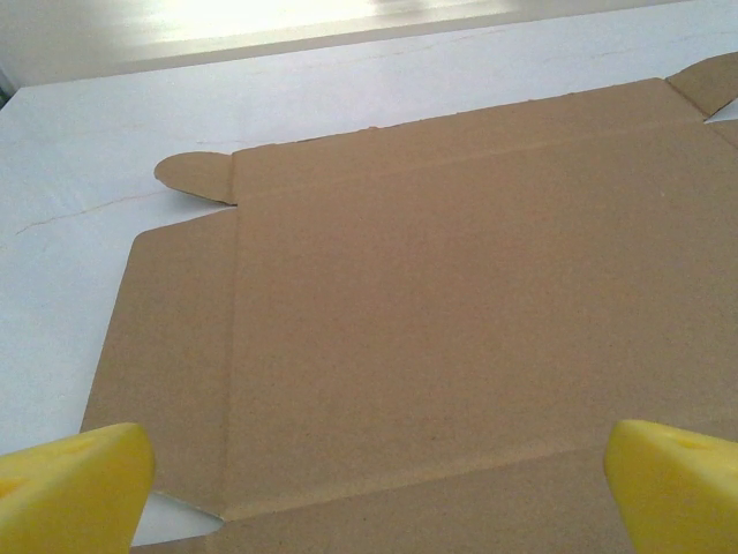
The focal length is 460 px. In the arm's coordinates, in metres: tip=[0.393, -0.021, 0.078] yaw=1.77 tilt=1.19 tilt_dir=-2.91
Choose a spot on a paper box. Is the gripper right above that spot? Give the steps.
Paper box: at (427, 312)
Spot straight below the gripper: (392, 527)
Error right in the picture: about 0.017 m
Error up in the picture: about 0.081 m
Picture right, in the arm's axes = (cos(yaw), sin(yaw)) = (cos(1.77), sin(1.77)) = (-0.198, 0.980)
Picture up, in the arm's axes = (-sin(yaw), cos(yaw)) = (-0.980, -0.198)
Move = error right * picture right + error up * picture up = 0.017 * (-0.198, 0.980) + 0.081 * (-0.980, -0.198) = (-0.083, 0.001) m
New position = tip + move = (0.393, -0.021) + (-0.083, 0.001) = (0.310, -0.020) m
Length of the move = sqrt((-0.083)^2 + 0.001^2) = 0.083 m
Lined up (within 0.02 m)? 0.083 >= 0.02, so no
